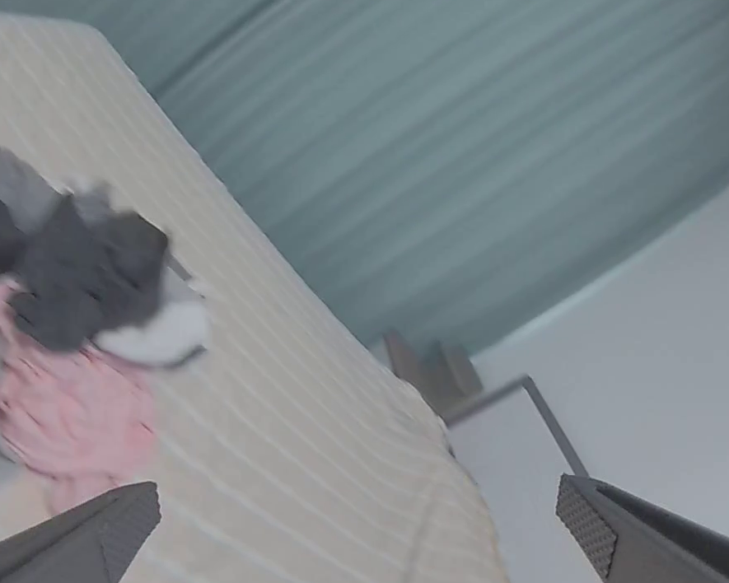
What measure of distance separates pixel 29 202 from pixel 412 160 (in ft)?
4.41

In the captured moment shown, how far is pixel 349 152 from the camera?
1495 millimetres

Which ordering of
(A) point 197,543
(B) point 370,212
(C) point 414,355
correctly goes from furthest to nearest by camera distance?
(C) point 414,355
(B) point 370,212
(A) point 197,543

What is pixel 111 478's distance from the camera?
394 mm

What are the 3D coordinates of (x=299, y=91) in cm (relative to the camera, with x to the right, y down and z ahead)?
(-22.3, -68.6, 136.8)

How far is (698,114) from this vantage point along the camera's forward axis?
59.96 inches

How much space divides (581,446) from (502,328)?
73.4cm

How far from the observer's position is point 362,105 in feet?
4.64

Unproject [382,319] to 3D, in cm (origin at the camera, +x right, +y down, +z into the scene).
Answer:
(8.0, 12.3, 189.6)

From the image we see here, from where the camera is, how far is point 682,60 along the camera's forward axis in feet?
4.57

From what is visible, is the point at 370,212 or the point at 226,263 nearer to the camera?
the point at 226,263

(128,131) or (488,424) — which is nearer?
(128,131)

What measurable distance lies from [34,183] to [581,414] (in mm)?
1717

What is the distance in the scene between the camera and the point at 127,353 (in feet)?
1.43

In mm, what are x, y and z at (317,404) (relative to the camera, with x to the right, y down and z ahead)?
(-110, 268, 988)

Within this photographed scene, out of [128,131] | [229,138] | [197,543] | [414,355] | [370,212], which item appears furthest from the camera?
[414,355]

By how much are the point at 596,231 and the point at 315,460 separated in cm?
161.2

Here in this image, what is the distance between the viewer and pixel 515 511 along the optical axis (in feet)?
4.41

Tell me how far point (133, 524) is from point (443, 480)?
1235 mm

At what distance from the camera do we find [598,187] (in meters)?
1.67

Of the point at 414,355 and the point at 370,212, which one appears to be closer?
the point at 370,212

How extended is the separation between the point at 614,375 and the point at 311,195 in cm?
136.7

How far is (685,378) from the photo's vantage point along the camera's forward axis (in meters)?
1.31
